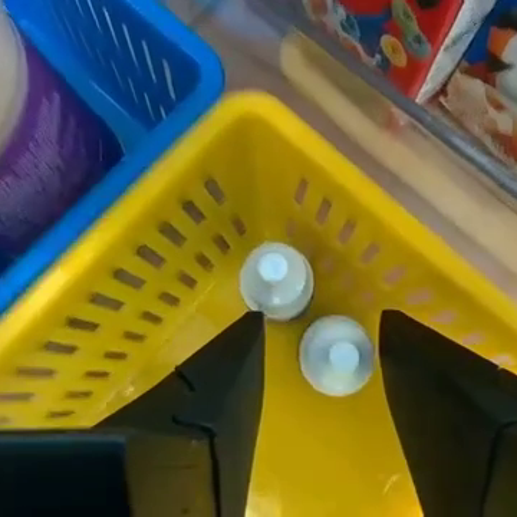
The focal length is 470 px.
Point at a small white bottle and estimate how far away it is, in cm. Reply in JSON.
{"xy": [336, 346], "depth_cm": 10.3}
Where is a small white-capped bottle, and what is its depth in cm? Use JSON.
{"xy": [276, 275], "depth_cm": 10.6}
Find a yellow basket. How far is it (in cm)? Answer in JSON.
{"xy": [320, 210], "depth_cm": 10.3}
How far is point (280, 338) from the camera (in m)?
0.137
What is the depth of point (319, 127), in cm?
15.3
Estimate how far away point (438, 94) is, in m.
0.140
